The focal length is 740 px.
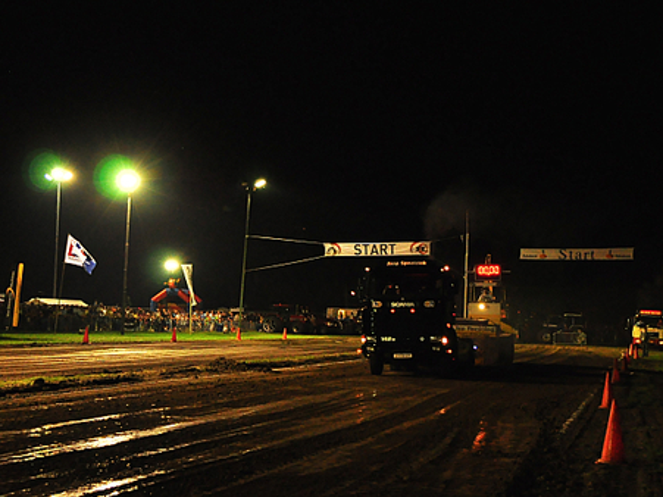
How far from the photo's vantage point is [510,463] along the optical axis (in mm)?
8643

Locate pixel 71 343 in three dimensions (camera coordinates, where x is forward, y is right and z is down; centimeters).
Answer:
(3297, -1151, 420)

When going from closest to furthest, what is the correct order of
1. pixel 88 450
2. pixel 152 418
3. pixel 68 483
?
pixel 68 483, pixel 88 450, pixel 152 418

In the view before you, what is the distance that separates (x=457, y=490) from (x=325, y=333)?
54.0 meters

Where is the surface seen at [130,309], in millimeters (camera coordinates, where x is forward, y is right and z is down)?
(56647, -15333, 4657)

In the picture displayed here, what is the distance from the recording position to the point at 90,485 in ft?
23.1

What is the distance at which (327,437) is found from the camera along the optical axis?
10.2m

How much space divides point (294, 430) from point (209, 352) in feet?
70.8

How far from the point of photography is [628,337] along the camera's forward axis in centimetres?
4859

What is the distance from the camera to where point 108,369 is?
20.3 meters

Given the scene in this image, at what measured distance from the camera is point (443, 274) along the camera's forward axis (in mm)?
21313

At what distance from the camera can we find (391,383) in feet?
62.8

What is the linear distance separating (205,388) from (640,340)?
42.1 metres

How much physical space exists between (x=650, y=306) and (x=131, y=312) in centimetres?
3849

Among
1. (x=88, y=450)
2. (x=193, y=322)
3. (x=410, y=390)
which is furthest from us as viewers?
(x=193, y=322)

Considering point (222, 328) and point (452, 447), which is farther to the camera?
point (222, 328)

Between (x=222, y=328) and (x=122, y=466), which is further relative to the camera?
(x=222, y=328)

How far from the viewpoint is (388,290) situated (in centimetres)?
2130

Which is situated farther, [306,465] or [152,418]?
[152,418]

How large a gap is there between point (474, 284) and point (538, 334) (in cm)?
2339

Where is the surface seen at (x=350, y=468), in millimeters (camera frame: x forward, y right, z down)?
(8232, 213, 2442)

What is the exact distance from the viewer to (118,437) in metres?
9.79

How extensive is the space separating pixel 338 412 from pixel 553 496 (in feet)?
20.5
